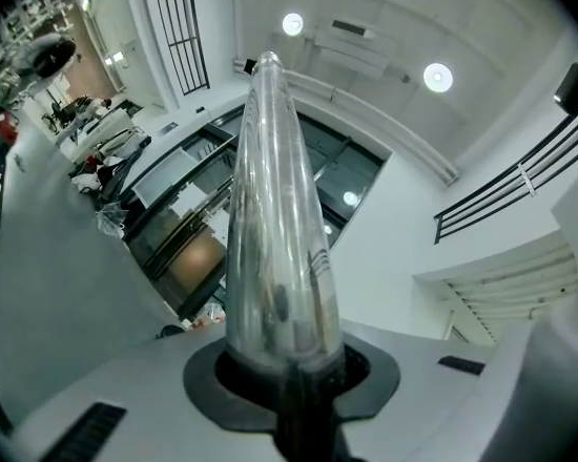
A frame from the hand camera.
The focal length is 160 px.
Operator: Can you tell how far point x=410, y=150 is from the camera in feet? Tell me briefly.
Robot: Its depth is about 8.9 feet.
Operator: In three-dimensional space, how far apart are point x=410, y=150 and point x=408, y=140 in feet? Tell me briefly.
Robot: They're about 0.8 feet apart.
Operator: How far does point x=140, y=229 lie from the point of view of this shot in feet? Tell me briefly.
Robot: 6.9 feet or so.
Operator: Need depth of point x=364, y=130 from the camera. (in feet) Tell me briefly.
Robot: That's 9.7 feet.
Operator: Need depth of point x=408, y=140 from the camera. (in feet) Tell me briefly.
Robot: Roughly 8.6 feet from the viewpoint.
